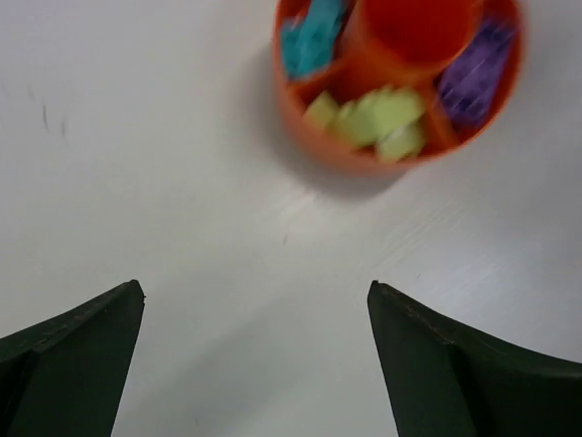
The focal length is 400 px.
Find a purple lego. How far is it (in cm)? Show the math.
Pixel: (467, 86)
Endpoints: (454, 122), (492, 20)
Size in pixels = √((492 - 454)² + (122 - 20)²) = 109 px
Actual size ≈ 6.4 cm
Distance = focal length × actual size / size in pixels = 400 × 6.4 / 109 = 23.5 cm
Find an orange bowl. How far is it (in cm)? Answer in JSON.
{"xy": [372, 60], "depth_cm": 21.4}
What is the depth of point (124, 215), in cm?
32.6
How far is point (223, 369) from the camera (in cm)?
32.7
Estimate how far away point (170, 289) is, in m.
0.326
